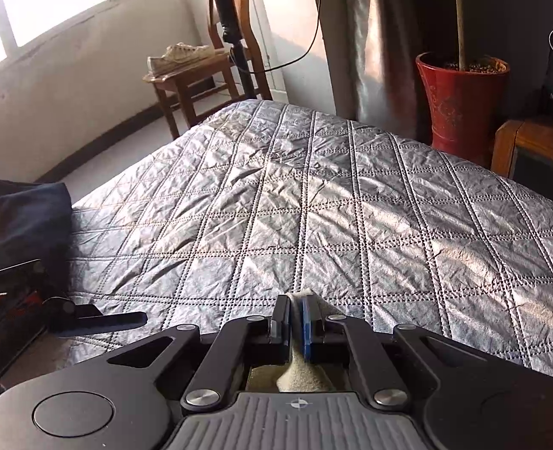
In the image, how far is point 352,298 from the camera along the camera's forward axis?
0.661ft

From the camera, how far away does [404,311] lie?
0.596 feet

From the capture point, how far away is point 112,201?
1.300 feet

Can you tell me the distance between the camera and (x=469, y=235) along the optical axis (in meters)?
0.209

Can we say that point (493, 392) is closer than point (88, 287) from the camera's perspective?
Yes

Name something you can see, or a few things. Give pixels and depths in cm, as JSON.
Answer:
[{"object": "quilt", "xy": [342, 216], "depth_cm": 25.9}]

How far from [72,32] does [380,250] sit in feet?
7.233

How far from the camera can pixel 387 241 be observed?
0.229 meters

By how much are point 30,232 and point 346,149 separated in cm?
37.2

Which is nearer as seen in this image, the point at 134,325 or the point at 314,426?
the point at 314,426

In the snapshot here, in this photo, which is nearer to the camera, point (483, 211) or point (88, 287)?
point (483, 211)

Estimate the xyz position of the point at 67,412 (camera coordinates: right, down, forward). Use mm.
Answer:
(-41, 36, 43)

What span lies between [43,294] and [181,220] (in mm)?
164

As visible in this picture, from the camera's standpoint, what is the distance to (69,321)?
0.783 ft

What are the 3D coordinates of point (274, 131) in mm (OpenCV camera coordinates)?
(-4, -125, 417)

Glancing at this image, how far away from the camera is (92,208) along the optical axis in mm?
399

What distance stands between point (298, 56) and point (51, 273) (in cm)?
94.1

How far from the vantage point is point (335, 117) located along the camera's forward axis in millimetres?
411
